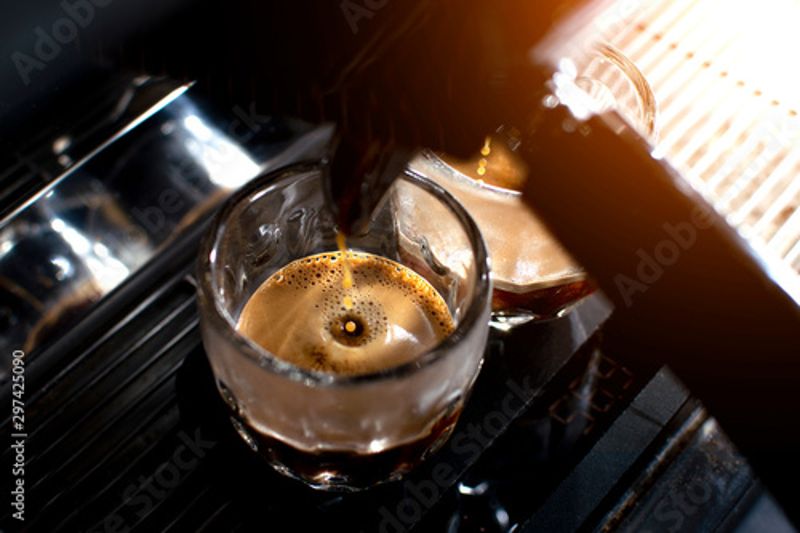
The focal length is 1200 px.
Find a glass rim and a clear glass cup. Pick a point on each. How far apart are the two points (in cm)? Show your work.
Glass rim: pixel (317, 375), depth: about 23.9 cm
Clear glass cup: pixel (328, 400), depth: about 24.3 cm
Gap across the image: about 0.6 cm
Depth gap = 24.3 - 23.9 = 0.4 cm
Straight-line distance = sqrt(gap across the image^2 + depth gap^2) = sqrt(0.6^2 + 0.4^2) = 0.7 cm
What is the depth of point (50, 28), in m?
0.296
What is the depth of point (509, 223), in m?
0.306
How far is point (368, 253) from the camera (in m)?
0.303
